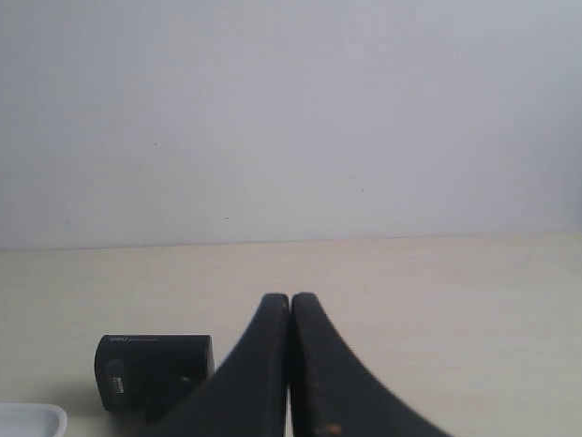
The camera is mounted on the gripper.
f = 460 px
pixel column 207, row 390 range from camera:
7.5 cm
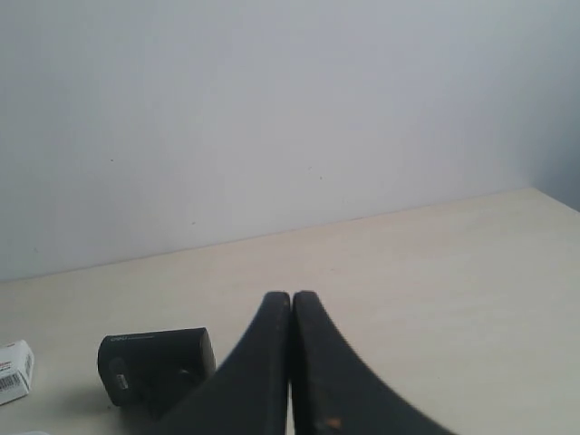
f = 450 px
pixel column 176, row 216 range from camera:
69.1 cm
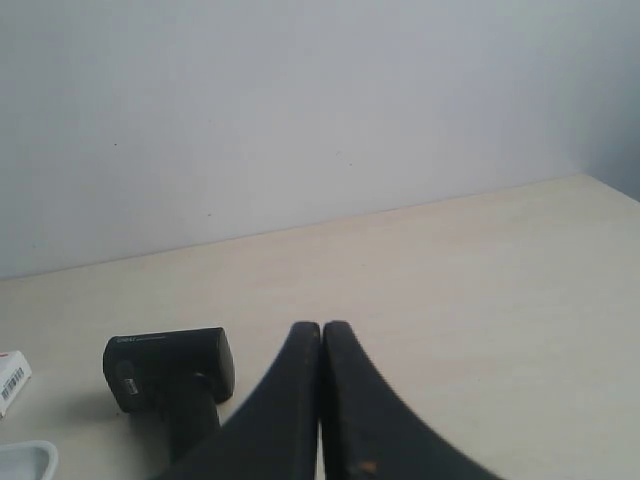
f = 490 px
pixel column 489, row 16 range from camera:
60.6 cm
